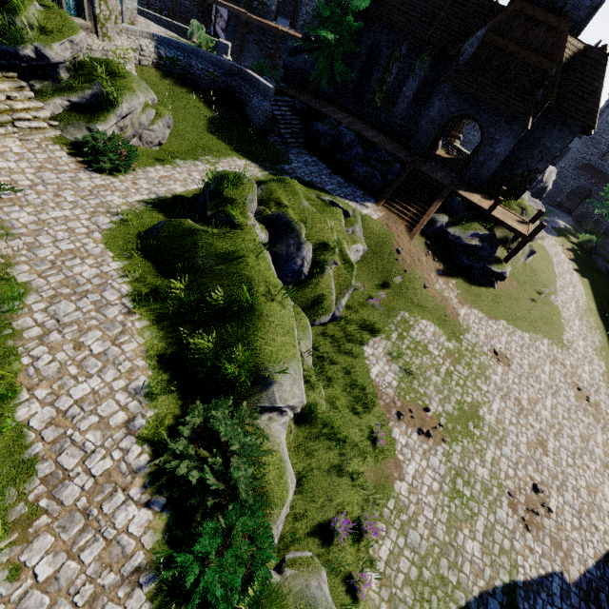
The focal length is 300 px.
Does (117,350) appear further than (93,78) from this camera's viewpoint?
No

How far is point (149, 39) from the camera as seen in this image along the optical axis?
19.5 meters

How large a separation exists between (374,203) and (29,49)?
17.2 meters

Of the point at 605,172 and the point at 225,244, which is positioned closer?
the point at 225,244

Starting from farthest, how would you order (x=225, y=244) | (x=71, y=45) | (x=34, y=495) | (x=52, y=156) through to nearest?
(x=71, y=45) → (x=52, y=156) → (x=225, y=244) → (x=34, y=495)

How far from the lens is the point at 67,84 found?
11.9 metres

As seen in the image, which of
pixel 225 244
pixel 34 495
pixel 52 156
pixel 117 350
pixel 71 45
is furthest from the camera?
pixel 71 45

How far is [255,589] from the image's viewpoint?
577 cm

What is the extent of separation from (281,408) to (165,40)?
2467 centimetres

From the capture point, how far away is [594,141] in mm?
42094

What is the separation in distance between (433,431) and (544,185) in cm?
2884

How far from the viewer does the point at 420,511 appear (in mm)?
9992

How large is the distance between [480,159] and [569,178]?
37.4 metres

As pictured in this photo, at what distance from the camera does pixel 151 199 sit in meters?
11.7

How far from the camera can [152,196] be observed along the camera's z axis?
11898mm

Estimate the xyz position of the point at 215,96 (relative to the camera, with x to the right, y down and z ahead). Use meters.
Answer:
(-6.28, -14.67, 21.48)

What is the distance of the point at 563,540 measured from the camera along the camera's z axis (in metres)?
11.0

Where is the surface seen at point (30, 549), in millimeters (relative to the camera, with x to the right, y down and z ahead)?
(-4566, 4089, 5082)

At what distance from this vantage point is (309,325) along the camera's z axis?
12133mm

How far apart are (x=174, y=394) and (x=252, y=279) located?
12.0 feet

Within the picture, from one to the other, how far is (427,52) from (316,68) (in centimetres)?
814

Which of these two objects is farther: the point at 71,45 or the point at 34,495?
the point at 71,45

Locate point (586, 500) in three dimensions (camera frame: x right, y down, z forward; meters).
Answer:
(11.62, 8.05, 12.54)
